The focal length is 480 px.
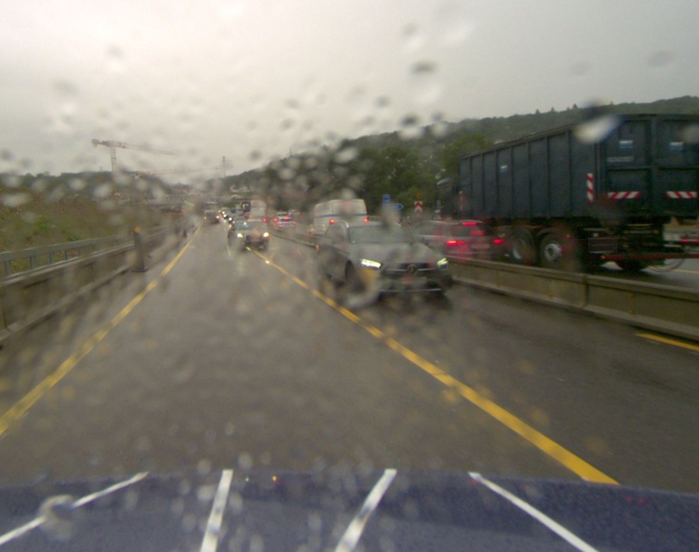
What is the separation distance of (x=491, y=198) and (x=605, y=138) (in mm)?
4717

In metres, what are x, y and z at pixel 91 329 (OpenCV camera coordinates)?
(-4.19, 0.91, 7.13)

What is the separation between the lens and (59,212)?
104ft

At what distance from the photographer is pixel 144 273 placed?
14.5 metres

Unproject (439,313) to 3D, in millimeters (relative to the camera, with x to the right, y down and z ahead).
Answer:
(1364, 609, 8996)

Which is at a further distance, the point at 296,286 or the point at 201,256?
the point at 201,256

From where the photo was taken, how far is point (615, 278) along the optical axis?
45.7ft

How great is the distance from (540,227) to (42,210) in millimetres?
28909

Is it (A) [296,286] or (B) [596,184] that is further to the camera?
(B) [596,184]

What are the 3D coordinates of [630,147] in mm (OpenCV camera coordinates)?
(5718, -2820, 11956)

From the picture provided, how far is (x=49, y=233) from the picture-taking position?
73.1 ft

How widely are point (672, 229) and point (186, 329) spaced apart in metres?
11.1

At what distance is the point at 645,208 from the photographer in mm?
12174

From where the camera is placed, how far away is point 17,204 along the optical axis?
25010 mm

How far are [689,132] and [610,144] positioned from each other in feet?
4.41

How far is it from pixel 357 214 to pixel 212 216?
5298cm

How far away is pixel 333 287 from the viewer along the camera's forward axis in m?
11.6

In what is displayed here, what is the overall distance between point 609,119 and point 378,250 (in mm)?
6319

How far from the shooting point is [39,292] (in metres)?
7.04

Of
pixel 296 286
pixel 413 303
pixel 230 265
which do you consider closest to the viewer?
pixel 413 303

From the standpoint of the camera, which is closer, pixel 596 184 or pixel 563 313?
pixel 563 313

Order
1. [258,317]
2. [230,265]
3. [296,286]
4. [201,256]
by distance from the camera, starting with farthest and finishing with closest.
[201,256]
[230,265]
[296,286]
[258,317]

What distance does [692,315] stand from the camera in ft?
22.2
